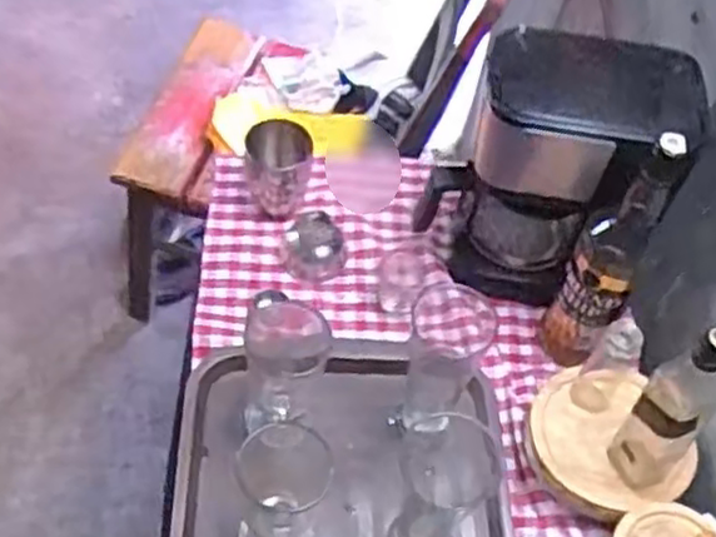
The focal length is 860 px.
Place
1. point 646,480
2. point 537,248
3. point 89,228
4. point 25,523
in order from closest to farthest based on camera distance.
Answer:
point 646,480 < point 537,248 < point 25,523 < point 89,228

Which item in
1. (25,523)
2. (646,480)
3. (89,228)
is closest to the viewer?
(646,480)

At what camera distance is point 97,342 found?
164.0 cm

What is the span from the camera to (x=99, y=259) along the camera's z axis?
172.9cm

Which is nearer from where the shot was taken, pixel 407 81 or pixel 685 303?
pixel 685 303

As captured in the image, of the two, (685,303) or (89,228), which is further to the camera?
(89,228)

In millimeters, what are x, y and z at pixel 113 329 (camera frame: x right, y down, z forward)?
(-473, 120, 1663)

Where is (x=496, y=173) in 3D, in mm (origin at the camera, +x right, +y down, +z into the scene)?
(134, -91, 840)

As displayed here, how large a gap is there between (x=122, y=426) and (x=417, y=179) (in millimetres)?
805

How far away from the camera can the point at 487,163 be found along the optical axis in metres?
0.835

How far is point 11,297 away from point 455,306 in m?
1.110

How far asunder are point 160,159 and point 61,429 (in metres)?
0.511

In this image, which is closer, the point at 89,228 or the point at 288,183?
the point at 288,183

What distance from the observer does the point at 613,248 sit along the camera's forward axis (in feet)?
2.532

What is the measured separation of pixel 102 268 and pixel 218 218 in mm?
800

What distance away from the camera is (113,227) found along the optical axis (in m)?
1.738

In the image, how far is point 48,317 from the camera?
5.443ft

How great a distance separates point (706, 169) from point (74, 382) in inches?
46.16

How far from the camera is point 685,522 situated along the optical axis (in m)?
0.705

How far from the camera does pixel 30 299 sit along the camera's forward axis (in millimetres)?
1677

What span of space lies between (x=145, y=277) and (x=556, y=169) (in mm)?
1068

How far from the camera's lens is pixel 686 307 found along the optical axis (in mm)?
931

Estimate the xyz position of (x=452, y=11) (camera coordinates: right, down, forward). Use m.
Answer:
(0.135, -0.363, 1.257)
